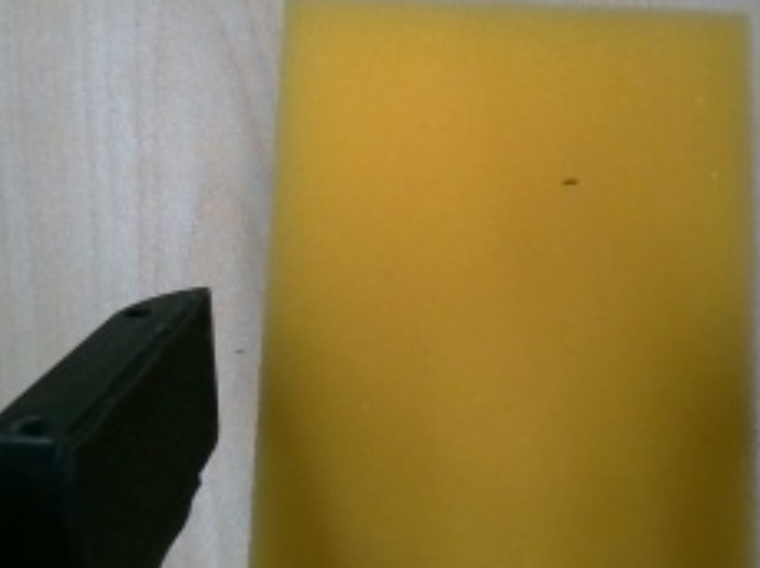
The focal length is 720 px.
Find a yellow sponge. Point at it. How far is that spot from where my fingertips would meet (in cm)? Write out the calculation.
Where the fingertips would meet: at (478, 315), depth ~ 11.2 cm
Yellow sponge: at (503, 500), depth ~ 9.7 cm
Ahead = object depth - fingertip depth = 9.7 - 11.2 = -1.5 cm
Right of the fingertips ~ 0.2 cm
Down from the fingertips ~ 2.4 cm
Distance = sqrt(ahead**2 + right**2 + down**2) = sqrt((-1.5)**2 + 0.2**2 + 2.4**2) = 2.8 cm
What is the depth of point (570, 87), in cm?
10.3
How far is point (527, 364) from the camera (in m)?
0.099
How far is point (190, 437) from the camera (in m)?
0.086
